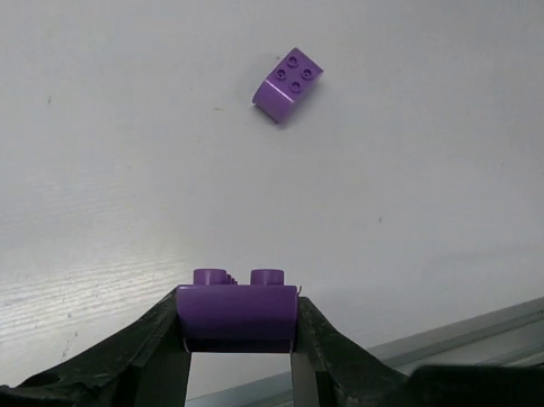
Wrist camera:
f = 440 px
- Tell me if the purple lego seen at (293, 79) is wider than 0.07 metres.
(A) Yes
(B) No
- (B) No
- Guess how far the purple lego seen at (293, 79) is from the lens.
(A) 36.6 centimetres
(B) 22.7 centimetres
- (A) 36.6 centimetres
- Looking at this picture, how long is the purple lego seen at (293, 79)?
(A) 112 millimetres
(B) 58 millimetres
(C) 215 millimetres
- (B) 58 millimetres
